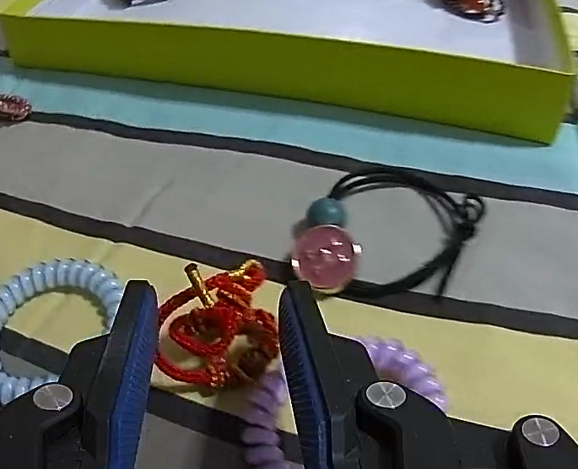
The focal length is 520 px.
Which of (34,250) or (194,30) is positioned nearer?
(34,250)

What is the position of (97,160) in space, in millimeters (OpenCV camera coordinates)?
(-77, -29, 198)

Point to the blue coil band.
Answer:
(37, 331)

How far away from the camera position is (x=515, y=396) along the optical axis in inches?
5.19

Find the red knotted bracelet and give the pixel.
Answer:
(214,331)

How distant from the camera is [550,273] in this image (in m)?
0.16

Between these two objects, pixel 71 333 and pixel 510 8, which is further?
pixel 510 8

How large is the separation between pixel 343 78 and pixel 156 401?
13.8 centimetres

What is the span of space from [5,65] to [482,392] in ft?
0.92

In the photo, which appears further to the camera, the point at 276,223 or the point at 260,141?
the point at 260,141

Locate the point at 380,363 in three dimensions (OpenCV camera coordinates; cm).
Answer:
(2.5, 3.5, 13.7)

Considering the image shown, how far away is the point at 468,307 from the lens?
0.15 m

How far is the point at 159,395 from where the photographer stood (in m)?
0.14

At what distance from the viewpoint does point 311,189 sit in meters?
0.18

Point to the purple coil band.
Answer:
(303, 445)

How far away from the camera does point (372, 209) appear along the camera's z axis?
6.98 inches

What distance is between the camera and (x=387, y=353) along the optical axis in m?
0.14

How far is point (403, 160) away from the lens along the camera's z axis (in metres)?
0.19
